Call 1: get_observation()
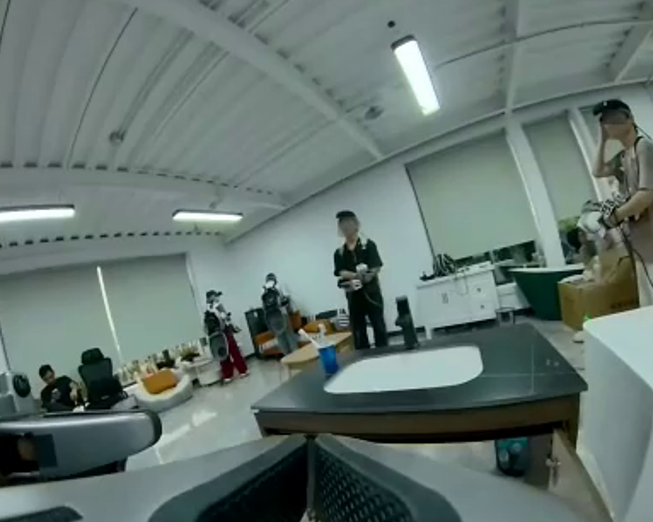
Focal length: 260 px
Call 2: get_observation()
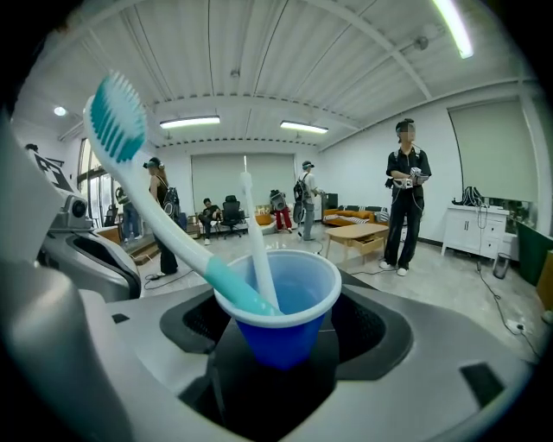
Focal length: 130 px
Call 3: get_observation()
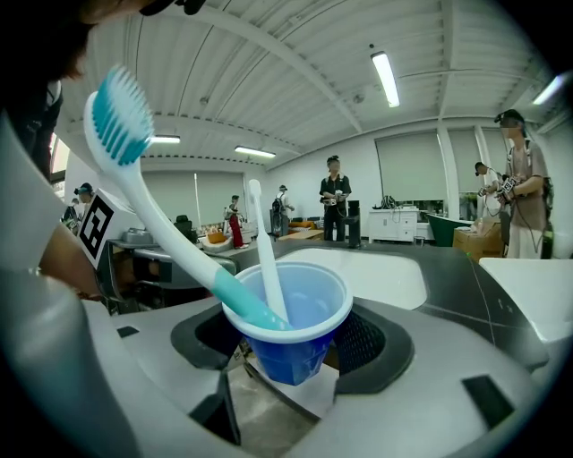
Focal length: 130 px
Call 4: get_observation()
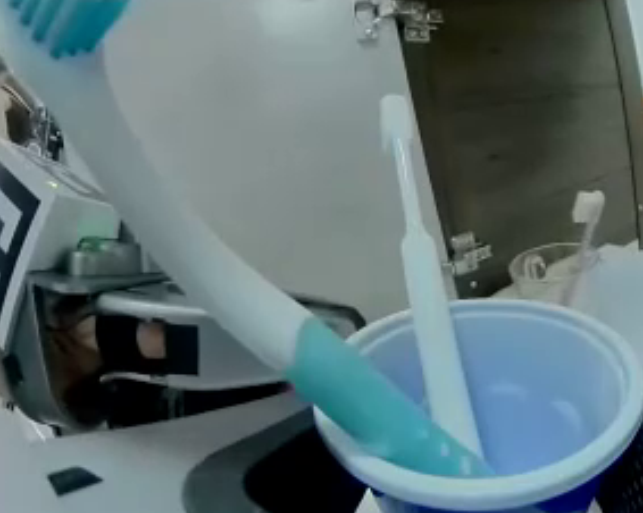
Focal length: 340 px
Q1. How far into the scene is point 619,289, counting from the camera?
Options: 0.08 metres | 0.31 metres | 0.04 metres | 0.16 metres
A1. 0.31 metres

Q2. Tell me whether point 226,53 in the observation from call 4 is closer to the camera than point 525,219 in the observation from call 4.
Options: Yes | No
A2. Yes

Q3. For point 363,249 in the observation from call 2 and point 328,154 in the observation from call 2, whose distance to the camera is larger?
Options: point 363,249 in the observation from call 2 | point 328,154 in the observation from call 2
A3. point 328,154 in the observation from call 2

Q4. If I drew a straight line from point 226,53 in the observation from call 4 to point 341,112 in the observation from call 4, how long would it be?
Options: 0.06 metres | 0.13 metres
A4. 0.13 metres

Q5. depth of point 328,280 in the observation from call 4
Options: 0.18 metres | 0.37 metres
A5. 0.37 metres

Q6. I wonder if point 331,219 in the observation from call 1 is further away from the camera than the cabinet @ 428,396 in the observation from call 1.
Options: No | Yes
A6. Yes

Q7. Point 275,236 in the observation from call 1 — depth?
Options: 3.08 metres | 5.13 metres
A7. 5.13 metres

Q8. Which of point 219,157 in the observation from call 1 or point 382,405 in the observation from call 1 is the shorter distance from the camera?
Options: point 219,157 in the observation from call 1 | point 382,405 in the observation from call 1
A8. point 382,405 in the observation from call 1

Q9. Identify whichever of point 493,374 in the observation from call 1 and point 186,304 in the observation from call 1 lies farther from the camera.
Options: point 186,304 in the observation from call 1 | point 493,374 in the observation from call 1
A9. point 186,304 in the observation from call 1

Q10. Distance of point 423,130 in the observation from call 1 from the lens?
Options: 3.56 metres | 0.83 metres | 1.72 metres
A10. 3.56 metres

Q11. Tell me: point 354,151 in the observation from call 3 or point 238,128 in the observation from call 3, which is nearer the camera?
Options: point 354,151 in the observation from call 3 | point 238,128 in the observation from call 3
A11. point 238,128 in the observation from call 3

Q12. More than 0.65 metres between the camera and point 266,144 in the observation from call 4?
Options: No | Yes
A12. No

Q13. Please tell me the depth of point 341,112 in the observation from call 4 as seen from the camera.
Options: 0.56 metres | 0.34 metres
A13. 0.34 metres

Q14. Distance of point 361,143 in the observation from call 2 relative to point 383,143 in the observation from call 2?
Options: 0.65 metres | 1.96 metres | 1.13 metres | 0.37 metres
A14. 0.65 metres

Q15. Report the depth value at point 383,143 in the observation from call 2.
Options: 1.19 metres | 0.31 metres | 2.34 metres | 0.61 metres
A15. 2.34 metres

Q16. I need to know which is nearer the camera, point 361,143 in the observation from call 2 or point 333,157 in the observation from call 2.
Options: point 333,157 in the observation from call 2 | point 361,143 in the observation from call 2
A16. point 361,143 in the observation from call 2

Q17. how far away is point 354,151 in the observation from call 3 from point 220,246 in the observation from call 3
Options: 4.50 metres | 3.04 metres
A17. 4.50 metres

